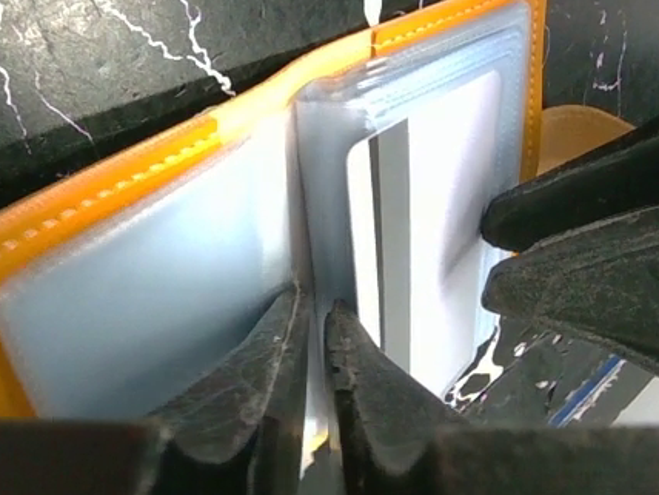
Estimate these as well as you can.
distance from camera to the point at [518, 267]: 143 mm
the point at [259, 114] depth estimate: 121 mm
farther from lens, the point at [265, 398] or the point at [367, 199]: the point at [367, 199]
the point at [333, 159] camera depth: 128 mm
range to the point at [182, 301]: 120 mm
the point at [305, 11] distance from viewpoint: 124 mm
